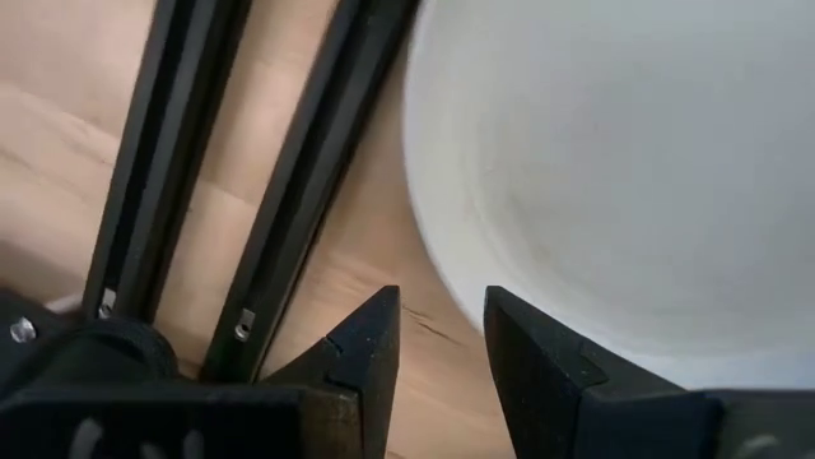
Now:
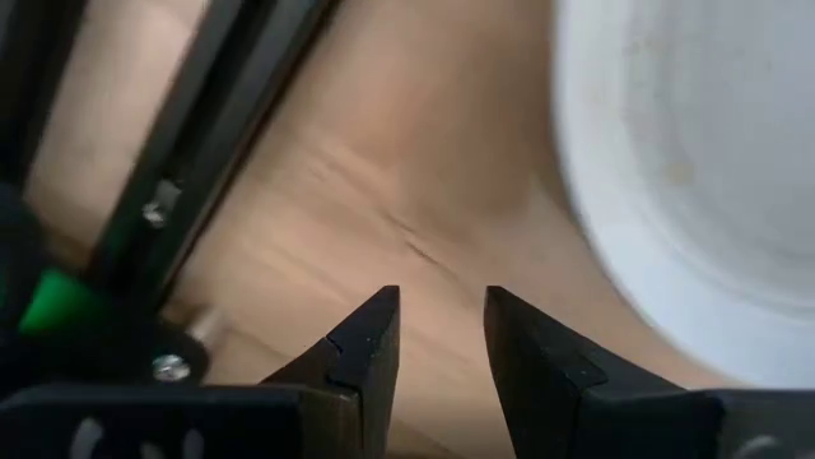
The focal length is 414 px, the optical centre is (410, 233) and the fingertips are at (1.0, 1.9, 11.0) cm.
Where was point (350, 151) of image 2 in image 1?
[369, 266]
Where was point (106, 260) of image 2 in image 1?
[212, 371]
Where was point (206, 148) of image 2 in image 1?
[273, 278]
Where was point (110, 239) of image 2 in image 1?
[212, 354]
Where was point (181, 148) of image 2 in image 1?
[255, 283]
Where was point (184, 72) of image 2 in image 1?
[255, 227]
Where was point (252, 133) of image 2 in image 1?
[301, 263]
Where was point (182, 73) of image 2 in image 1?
[254, 228]
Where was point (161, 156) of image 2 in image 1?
[242, 290]
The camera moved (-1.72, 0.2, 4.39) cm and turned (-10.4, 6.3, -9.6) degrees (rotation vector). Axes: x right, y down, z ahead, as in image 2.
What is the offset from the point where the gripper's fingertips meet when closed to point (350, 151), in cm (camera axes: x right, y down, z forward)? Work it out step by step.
Same point in image 1: (369, 266)
Lens distortion: small
Corrected for the turn = (369, 266) rotated by (10.4, -6.3, 9.6) degrees = (323, 179)
Disparity in y = 179 - 151 = 28 px
Pixels from centre = 179 - 233 = -54 px
Depth = (focal length × move down - pixels from centre × move ahead) / disparity = (414 × 0.2 - (-54) × 4.39) / 28 = (82.8 - (-237.06)) / 28 = 319.86 / 28 = 11.4 cm
Right of the camera = (x - centre x) × depth / focal length = (350 - 410) × 11.4 / 414 = -1.7 cm
Down from the camera = (y - centre y) × depth / focal length = (151 - 233) × 11.4 / 414 = -2.3 cm
Offset = (right, down, depth) - fingertips = (-1.7, -2.3, 11.4) - (1.0, 1.9, 11.0) = (-2.7, -4.2, 0.4) cm
Between the fingers? no
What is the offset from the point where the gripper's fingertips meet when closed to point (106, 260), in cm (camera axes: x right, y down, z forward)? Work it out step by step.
Same point in image 1: (212, 371)
Lens distortion: small
Corrected for the turn = (212, 371) rotated by (10.4, -6.3, 9.6) degrees = (146, 259)
Disparity in x = 146 - 106 = 40 px
Pixels from centre = 146 - 410 = -264 px
Depth = (focal length × move right - pixels from centre × move ahead) / disparity = (414 × (-1.72) - (-264) × 4.39) / 40 = (-712.08 - (-1158.96)) / 40 = 446.88 / 40 = 11.2 cm
Right of the camera = (x - centre x) × depth / focal length = (106 - 410) × 11.2 / 414 = -8.2 cm
Down from the camera = (y - centre y) × depth / focal length = (260 - 233) × 11.2 / 414 = 0.7 cm
Offset = (right, down, depth) - fingertips = (-8.2, 0.7, 11.2) - (1.0, 1.9, 11.0) = (-9.2, -1.2, 0.2) cm
Between the fingers? no
